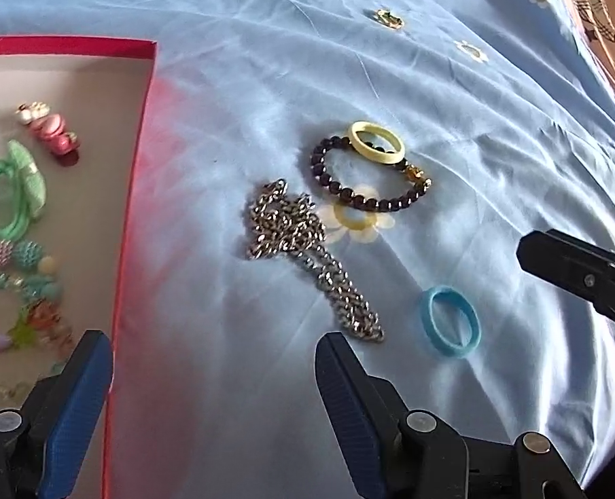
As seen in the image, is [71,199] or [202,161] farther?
[202,161]

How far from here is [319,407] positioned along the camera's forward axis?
156mm

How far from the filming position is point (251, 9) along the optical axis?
12.58 inches

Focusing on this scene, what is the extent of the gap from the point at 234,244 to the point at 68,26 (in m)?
0.221

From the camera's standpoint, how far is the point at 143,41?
0.234 m

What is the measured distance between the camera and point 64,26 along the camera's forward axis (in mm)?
241

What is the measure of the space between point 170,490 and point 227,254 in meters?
0.106

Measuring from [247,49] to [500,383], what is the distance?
0.265 meters

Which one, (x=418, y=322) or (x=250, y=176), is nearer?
(x=418, y=322)

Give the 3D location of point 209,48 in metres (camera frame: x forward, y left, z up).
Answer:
(0.269, 0.065, 0.144)

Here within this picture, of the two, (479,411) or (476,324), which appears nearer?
(479,411)

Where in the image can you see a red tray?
[117,218]

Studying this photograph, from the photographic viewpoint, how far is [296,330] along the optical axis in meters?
0.175

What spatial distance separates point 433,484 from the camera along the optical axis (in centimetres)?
6.4

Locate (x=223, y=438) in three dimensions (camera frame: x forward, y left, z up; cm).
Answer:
(14.1, 2.8, -7.0)

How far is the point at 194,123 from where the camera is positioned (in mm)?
235

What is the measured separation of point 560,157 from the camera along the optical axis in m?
0.346

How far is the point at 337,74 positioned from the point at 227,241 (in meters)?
0.169
